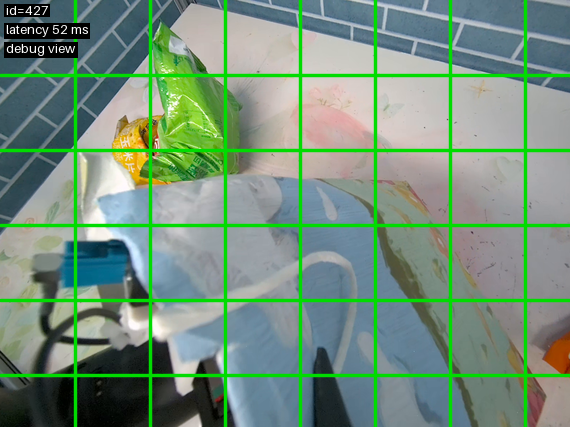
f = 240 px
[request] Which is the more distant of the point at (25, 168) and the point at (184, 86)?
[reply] The point at (25, 168).
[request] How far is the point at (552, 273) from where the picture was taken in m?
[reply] 0.264 m.
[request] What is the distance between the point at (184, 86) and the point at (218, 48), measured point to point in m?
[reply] 0.284 m.
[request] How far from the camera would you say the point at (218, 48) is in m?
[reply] 0.538 m.
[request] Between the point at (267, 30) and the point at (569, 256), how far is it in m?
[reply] 0.621 m.
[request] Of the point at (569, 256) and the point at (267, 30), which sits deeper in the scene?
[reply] The point at (267, 30).
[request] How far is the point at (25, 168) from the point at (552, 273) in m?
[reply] 0.884 m.
